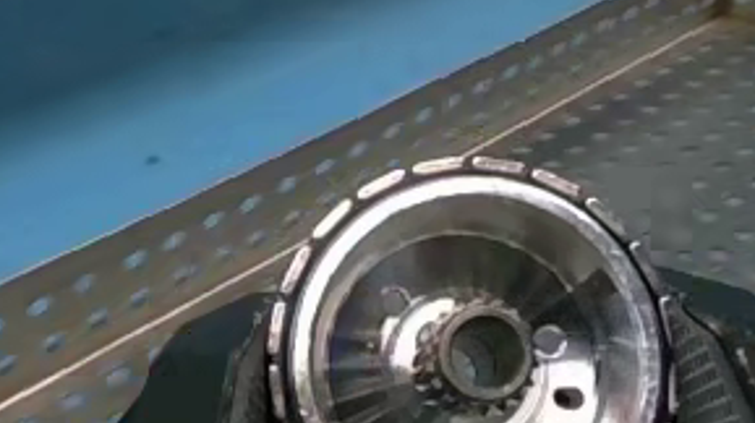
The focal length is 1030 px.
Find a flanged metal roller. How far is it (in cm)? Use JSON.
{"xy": [471, 361], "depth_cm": 9.2}
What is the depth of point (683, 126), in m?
0.416
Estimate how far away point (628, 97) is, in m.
0.434
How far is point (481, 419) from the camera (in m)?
0.091
